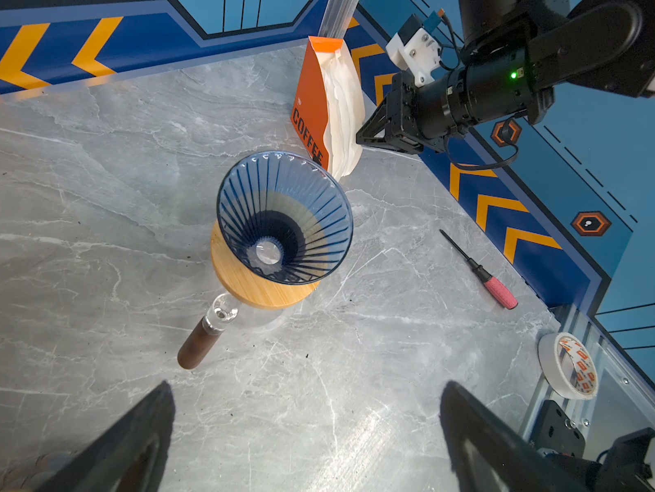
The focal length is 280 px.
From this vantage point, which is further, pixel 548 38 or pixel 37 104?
pixel 37 104

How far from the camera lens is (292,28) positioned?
568mm

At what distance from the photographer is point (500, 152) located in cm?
52.9

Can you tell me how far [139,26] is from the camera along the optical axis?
0.371 meters

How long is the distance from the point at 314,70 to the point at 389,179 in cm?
21.6

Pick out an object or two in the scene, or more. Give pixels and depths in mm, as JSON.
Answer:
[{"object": "pink-handled screwdriver", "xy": [479, 269], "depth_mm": 486}, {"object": "grey marble worktop", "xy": [53, 213], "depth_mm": 278}, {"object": "tape roll", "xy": [552, 362], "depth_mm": 458}]

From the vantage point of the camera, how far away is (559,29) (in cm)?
21.0

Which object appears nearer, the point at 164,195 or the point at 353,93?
the point at 164,195

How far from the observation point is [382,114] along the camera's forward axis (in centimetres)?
35.9

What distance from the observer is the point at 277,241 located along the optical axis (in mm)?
252

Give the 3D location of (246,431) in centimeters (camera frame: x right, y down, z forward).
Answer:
(-8.3, 17.4, 27.7)

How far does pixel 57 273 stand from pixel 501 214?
2.309 feet

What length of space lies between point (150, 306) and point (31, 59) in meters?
0.335

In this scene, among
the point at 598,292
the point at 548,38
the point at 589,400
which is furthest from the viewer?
the point at 598,292

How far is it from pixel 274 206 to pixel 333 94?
211 millimetres

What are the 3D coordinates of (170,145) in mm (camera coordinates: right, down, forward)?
(-216, -129, 362)

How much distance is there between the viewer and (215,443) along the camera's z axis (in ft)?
0.863

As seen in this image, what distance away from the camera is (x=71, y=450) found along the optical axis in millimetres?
221
